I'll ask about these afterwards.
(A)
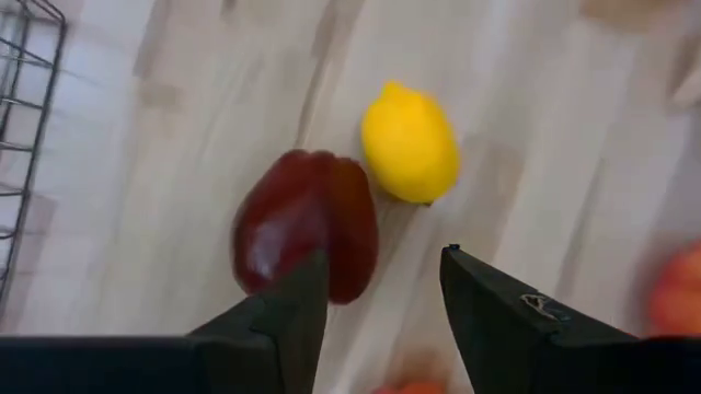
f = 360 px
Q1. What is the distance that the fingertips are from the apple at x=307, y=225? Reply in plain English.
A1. The gap between the jaw tips and the apple at x=307, y=225 is about 0.065 meters.

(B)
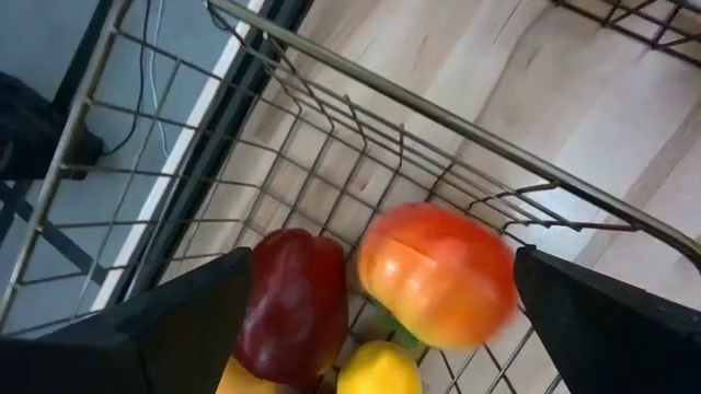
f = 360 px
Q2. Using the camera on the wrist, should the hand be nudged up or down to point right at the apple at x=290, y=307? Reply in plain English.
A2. The gripper, to aim squarely at the apple at x=290, y=307, must move in the image down.

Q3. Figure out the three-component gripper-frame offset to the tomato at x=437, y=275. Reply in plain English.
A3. Reaching the tomato at x=437, y=275 means the fingers travel 0.025 meters right, 0.024 meters down and 0.032 meters forward.

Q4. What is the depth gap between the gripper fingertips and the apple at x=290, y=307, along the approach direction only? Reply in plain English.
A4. The gripper's remaining advance to be level with the apple at x=290, y=307 is 0.056 meters.

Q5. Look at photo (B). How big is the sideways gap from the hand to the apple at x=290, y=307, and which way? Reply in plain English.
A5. The side offset from the fingertips to the apple at x=290, y=307 works out to 0.043 meters left.

